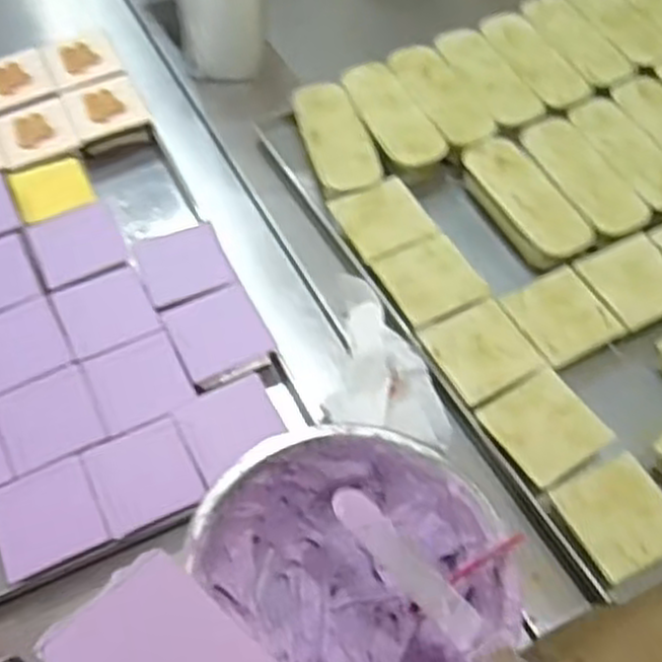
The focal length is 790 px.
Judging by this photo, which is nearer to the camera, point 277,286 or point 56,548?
point 56,548

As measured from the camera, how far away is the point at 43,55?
2.942 feet

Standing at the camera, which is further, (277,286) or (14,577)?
(277,286)

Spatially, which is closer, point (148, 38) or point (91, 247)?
point (91, 247)

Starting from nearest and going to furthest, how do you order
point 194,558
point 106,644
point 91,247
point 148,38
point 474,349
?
point 106,644 < point 194,558 < point 474,349 < point 91,247 < point 148,38

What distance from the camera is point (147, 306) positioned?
2.378ft

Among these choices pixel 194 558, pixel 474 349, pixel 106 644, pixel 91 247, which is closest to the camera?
pixel 106 644

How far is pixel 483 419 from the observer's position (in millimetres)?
675

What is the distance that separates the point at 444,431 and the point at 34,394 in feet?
1.181

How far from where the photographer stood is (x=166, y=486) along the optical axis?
632 mm

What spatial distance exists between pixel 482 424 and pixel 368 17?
620mm

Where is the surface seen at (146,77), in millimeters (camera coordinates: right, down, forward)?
(-221, -302, 942)

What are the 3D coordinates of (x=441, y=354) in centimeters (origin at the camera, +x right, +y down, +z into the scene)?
(9.7, 2.1, 70.4)

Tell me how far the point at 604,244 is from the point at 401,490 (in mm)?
334

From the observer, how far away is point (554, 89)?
2.882ft

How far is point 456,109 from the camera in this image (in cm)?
85.4

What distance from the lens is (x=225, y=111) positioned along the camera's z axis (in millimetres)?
911

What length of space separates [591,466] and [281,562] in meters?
0.261

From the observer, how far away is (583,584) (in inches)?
25.06

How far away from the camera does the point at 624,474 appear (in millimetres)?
639

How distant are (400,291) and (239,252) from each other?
17.7cm

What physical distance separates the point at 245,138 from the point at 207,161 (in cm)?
5.0

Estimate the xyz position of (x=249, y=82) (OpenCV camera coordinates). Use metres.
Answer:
(-0.095, -0.288, 0.926)
